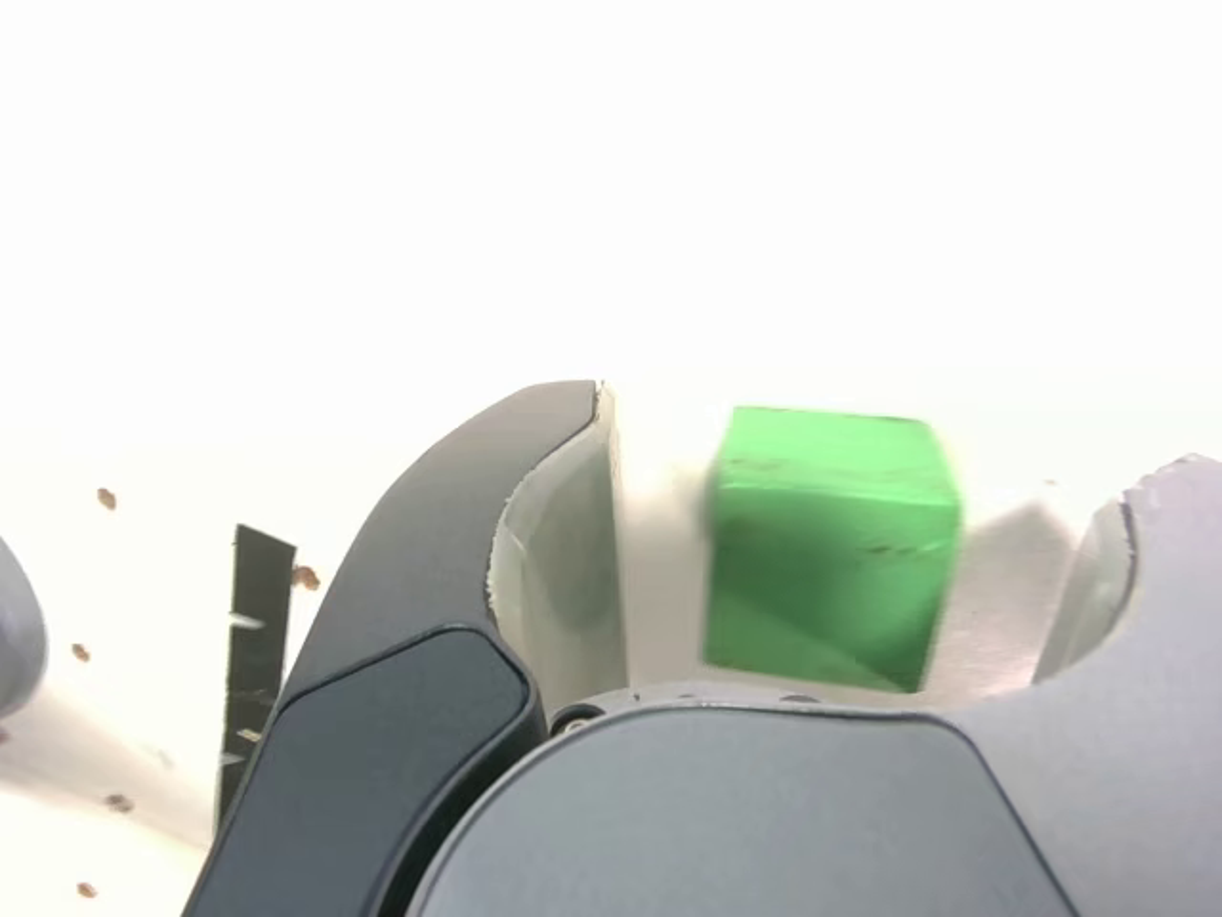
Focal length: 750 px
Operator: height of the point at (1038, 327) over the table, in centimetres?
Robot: Approximately 0.0 cm
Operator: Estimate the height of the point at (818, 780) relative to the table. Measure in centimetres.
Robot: Approximately 11.4 cm
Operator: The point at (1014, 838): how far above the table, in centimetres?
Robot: Approximately 11.6 cm
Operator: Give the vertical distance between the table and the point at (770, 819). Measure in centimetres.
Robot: Approximately 11.7 cm
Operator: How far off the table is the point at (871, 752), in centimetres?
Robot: Approximately 11.1 cm
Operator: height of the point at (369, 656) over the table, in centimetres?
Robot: Approximately 10.4 cm
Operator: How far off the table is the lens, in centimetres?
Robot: Approximately 15.7 cm
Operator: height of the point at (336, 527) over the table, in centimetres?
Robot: Approximately 0.0 cm
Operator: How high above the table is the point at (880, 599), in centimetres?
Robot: Approximately 4.1 cm
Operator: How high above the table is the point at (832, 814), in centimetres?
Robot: Approximately 11.6 cm
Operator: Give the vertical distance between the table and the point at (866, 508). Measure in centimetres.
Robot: Approximately 4.1 cm
